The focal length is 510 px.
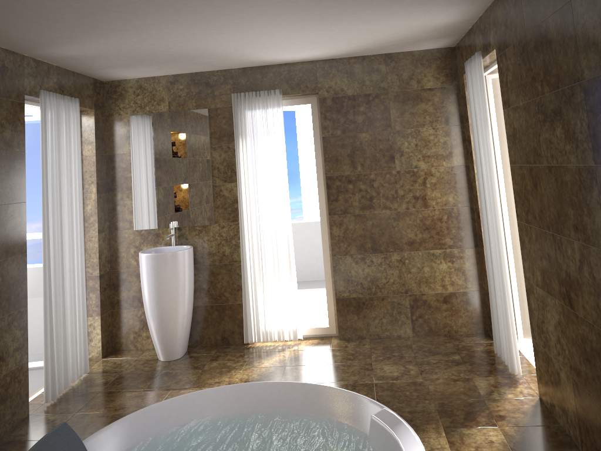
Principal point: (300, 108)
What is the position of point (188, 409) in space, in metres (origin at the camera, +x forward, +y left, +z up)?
(3.03, 0.67, -1.79)

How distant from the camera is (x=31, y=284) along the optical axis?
447cm

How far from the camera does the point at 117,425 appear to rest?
2784 millimetres

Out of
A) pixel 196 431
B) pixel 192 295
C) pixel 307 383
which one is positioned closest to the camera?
pixel 196 431

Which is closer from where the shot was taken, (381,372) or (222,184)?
(381,372)

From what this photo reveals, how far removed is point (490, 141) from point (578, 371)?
1543 mm

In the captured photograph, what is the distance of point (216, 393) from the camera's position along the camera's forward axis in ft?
10.2

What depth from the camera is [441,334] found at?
14.3 ft

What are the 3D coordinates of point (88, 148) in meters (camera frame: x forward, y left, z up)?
(4.66, 1.95, -0.36)

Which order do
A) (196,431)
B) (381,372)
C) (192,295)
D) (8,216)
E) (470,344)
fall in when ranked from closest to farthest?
(196,431)
(8,216)
(381,372)
(470,344)
(192,295)

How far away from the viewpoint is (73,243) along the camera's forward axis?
407 cm

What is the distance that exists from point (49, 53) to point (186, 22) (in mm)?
1239

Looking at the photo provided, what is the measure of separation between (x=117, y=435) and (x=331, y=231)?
7.54 feet

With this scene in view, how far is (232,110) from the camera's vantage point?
4755 mm

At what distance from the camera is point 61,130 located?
13.4 feet

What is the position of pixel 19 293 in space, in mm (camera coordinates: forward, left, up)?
(3451, 1915, -1255)

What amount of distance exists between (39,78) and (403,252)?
10.9 ft

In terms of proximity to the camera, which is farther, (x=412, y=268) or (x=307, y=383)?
(x=412, y=268)

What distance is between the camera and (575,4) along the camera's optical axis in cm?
217

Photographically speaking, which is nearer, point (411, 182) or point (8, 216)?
point (8, 216)

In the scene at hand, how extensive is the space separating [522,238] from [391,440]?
1.43 metres

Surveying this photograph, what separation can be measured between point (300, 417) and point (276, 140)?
228cm

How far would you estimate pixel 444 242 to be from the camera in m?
4.43
